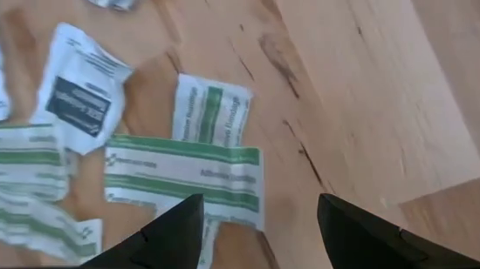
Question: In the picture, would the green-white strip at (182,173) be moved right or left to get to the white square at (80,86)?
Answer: Left

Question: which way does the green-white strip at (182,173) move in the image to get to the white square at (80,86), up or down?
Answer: Up

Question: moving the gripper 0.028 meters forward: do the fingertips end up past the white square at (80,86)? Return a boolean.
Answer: False

